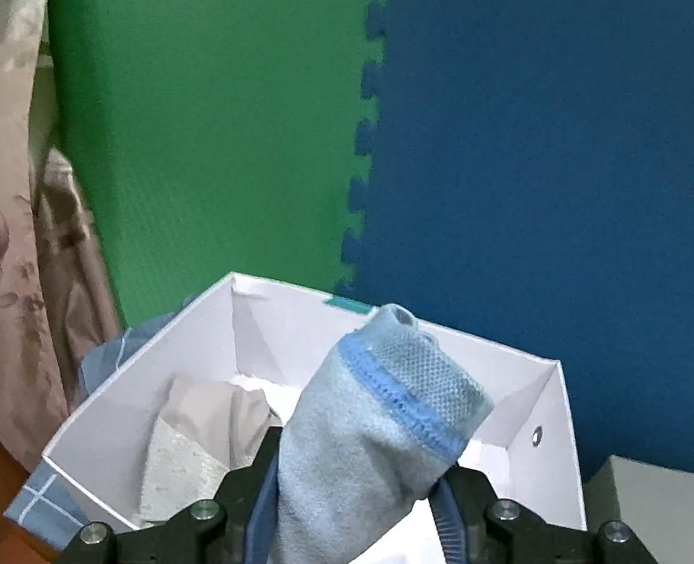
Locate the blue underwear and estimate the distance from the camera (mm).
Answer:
[371, 457], 85 mm

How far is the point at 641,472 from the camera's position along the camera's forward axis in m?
0.335

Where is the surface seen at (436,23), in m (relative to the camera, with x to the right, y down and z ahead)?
(0.099, -0.300, 0.358)

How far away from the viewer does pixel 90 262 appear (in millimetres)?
637

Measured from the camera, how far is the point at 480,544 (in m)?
0.063

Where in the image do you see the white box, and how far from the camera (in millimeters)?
[549, 464], 222 millimeters

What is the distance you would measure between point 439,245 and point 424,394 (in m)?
0.397

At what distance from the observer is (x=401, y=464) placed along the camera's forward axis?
8.4 centimetres

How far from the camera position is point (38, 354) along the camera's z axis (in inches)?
21.27

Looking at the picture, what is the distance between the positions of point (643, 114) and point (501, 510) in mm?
458

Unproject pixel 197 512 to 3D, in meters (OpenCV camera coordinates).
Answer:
(-0.034, 0.050, 0.070)

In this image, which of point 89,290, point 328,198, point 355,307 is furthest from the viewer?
point 89,290

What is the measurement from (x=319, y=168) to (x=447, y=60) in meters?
0.215

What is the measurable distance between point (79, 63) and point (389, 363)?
2.665ft

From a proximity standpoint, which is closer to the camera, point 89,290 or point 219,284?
point 219,284

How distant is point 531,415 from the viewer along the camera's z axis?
291 mm

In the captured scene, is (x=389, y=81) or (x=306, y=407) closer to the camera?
(x=306, y=407)

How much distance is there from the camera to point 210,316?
0.307 meters

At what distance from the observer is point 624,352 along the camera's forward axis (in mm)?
421
